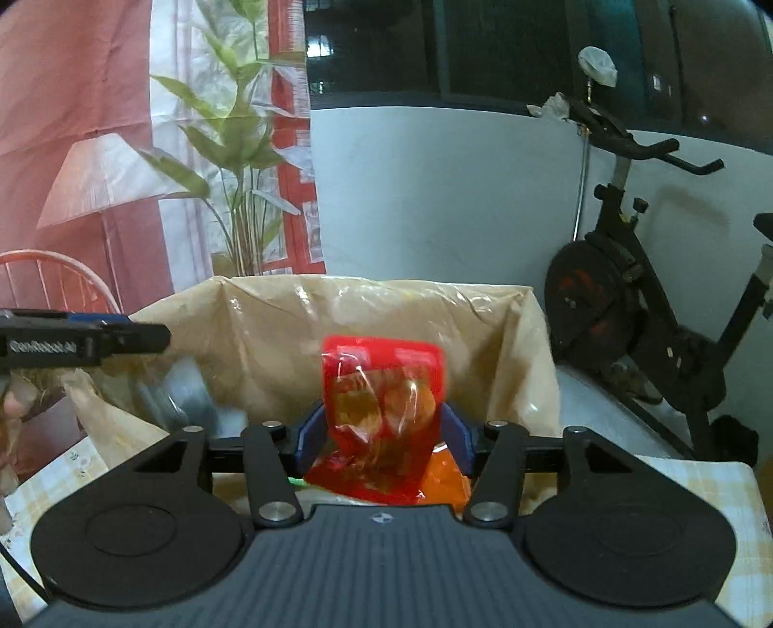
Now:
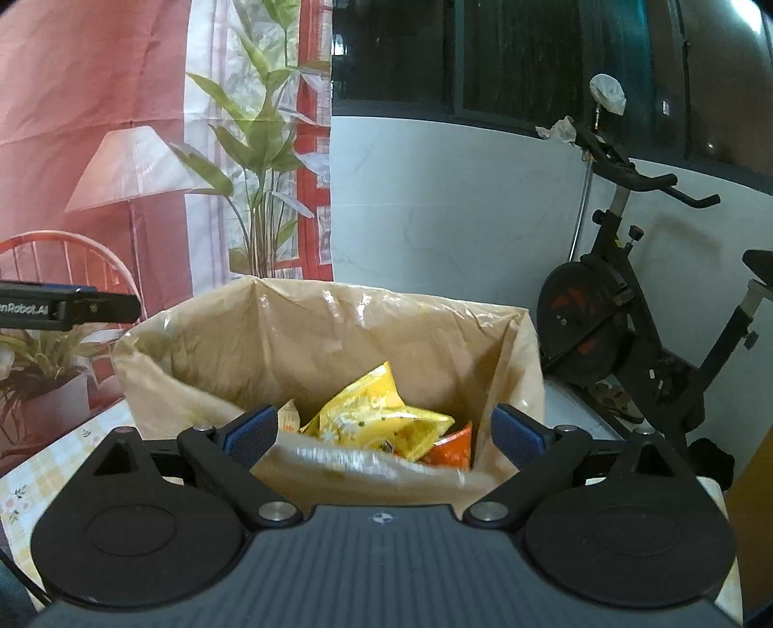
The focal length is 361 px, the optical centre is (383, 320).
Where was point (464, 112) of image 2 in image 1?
[451, 97]
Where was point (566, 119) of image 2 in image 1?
[558, 95]
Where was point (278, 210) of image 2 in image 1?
[260, 209]
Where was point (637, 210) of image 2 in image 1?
[639, 183]
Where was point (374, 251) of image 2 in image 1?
[369, 246]
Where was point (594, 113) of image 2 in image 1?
[586, 87]
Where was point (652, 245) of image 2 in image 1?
[657, 219]
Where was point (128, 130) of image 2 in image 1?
[94, 139]
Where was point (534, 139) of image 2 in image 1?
[527, 118]
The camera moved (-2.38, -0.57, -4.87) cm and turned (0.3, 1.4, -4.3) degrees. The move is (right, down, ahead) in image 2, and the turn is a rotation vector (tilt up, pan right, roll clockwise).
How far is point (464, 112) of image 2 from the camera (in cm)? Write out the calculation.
Same point in image 1: (451, 97)
Lens distortion: too large to triangulate
Depth: about 119.5 cm
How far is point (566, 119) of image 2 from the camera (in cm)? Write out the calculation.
Same point in image 1: (558, 95)
Lens distortion: too large to triangulate
Depth: about 123.5 cm
